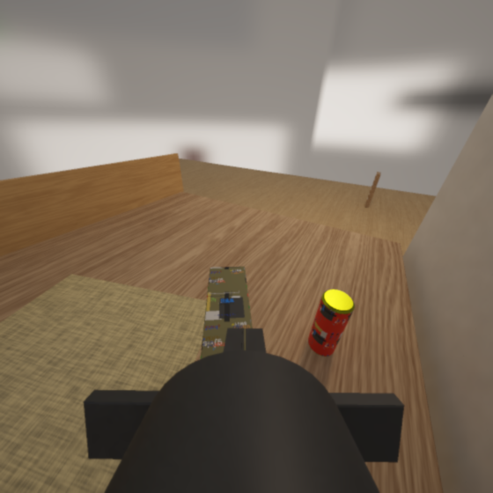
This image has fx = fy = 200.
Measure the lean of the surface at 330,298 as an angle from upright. 89 degrees
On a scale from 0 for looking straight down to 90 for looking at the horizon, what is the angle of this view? 57 degrees
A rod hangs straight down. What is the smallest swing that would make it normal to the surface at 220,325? 0 degrees
